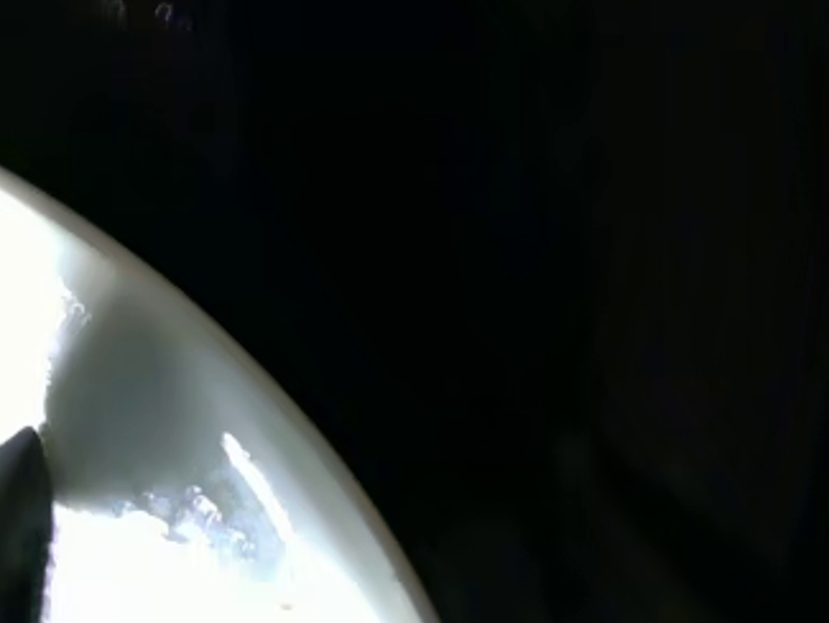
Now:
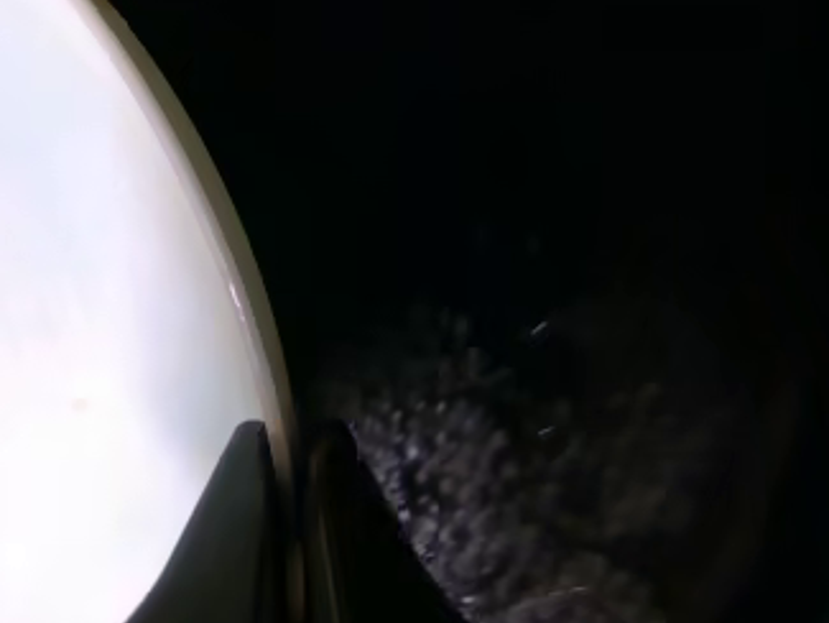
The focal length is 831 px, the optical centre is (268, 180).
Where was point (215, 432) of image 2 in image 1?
moved
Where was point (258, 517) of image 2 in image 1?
on the gripper
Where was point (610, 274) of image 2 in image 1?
[533, 364]
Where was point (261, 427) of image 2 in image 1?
on the gripper
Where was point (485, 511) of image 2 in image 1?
out of view
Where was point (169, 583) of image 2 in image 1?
on the gripper
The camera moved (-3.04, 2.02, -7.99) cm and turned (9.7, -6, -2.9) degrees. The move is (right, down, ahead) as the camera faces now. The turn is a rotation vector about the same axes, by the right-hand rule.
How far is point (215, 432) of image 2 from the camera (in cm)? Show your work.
Same point in image 1: it moved, so can't triangulate
Depth ≈ 9.9 cm
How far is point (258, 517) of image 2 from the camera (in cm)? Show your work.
Same point in image 1: it moves with the camera, so can't triangulate
Depth ≈ 7.0 cm
